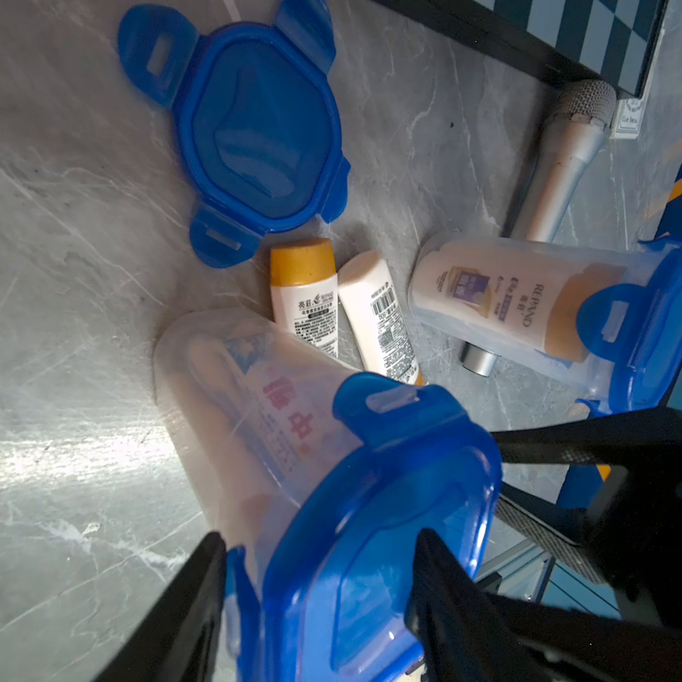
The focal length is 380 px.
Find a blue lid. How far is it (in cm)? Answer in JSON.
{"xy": [238, 81], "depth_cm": 17.3}
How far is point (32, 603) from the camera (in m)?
0.19
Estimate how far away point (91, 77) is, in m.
0.15
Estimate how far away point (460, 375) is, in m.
0.37
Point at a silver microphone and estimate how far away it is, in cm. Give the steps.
Pixel: (579, 119)
Endpoints: (539, 149), (583, 172)
Size in the image = sqrt((583 - 539)^2 + (172 - 149)^2) = 50 px
True size ≈ 3.8 cm
Depth = focal length * true size / size in the image = 380 * 3.8 / 50 = 28.9 cm
